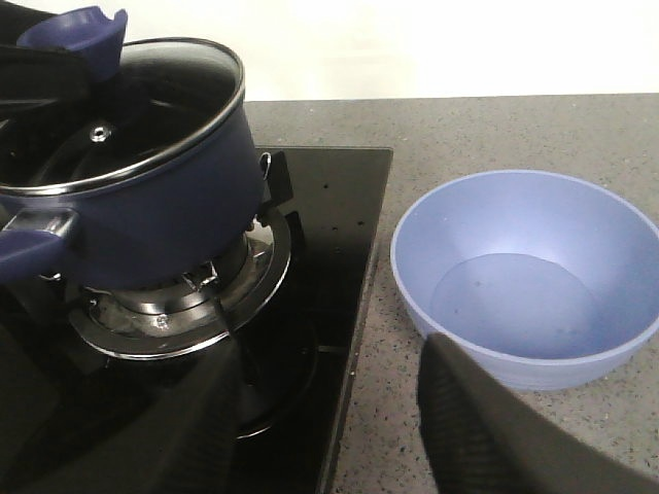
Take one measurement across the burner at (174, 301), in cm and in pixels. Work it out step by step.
Actual size: about 15.7 cm
Opposite edges: (83, 338), (289, 257)
Size in the image = sqrt((289 - 83)^2 + (338 - 257)^2) = 221 px
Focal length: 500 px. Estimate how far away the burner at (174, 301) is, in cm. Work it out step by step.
Depth = focal length * actual size / size in the image = 500 * 15.7 / 221 = 35.5 cm
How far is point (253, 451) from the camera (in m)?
0.292
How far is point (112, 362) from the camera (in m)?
0.352
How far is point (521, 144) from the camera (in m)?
0.473
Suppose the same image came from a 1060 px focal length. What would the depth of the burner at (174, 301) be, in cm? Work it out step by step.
Depth = focal length * actual size / size in the image = 1060 * 15.7 / 221 = 75.3 cm
